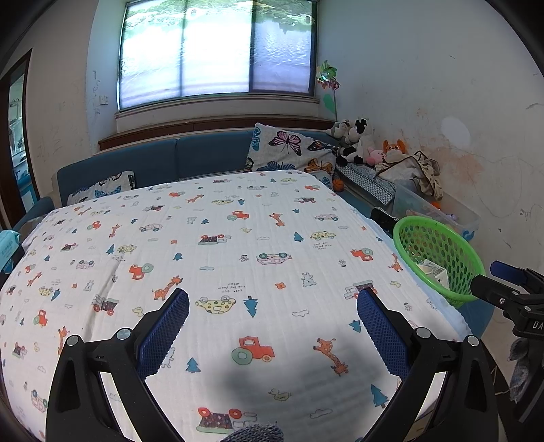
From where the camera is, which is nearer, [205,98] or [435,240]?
[435,240]

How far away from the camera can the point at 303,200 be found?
19.81 inches

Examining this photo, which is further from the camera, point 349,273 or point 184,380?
point 349,273

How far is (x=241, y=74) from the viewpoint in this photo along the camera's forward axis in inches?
63.66

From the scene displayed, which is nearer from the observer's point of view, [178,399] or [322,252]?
[178,399]

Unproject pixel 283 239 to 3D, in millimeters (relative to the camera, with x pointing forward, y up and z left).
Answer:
(366, -15, -20)

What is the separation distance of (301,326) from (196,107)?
200.2cm

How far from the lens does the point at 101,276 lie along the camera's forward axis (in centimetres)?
26.0

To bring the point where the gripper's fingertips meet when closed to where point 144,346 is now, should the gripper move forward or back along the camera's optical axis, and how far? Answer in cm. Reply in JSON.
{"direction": "back", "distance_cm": 7.5}

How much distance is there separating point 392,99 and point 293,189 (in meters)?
1.135

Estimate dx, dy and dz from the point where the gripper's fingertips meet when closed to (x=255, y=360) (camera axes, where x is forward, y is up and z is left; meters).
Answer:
(0.058, -0.100, 0.016)

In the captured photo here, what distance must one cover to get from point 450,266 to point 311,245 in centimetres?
42.2

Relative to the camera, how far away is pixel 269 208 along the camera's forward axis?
18.06 inches

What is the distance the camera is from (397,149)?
3.385ft

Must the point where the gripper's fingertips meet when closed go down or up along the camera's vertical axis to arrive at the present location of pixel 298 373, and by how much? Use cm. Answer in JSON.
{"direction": "down", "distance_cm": 11.0}

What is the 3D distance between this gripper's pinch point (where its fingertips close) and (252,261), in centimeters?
18.8

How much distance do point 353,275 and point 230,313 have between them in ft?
0.610

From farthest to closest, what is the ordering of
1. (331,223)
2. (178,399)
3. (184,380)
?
1. (331,223)
2. (184,380)
3. (178,399)

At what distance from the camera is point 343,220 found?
42.8 cm

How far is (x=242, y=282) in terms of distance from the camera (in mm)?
280

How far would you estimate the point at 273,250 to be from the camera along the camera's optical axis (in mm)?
341

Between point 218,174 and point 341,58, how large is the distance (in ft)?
4.924

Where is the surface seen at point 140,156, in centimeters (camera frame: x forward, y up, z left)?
(110.3, 48.2, 84.8)

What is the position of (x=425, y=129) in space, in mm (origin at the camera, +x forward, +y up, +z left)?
(838, 578, -870)

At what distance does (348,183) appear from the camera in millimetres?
1328

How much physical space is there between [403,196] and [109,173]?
1.732 m

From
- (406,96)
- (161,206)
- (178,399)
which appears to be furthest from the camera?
(406,96)
